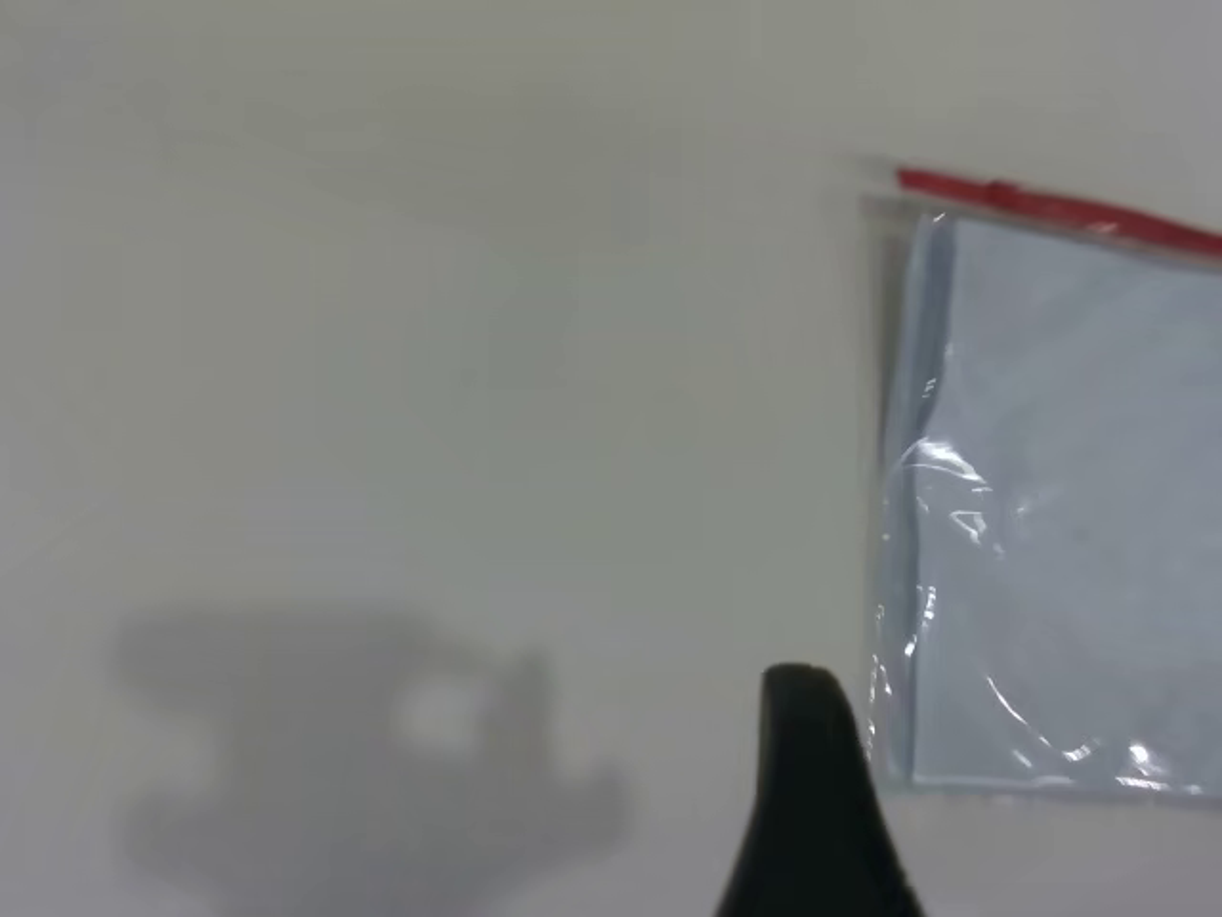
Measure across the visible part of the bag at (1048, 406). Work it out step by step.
Real size ~ 24.4 cm
Edges: (1043, 797), (1051, 193)
Size in pixels = sqrt((1051 - 1043)**2 + (797 - 193)**2) = 604 px
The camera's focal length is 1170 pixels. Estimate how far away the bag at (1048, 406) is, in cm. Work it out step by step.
Depth = focal length * real size / size in pixels = 1170 * 24.4 / 604 = 47.3 cm
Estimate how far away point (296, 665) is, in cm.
39.9
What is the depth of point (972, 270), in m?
0.482
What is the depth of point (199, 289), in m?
0.417
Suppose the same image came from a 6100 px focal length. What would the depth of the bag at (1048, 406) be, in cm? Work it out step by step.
Depth = focal length * real size / size in pixels = 6100 * 24.4 / 604 = 246.4 cm
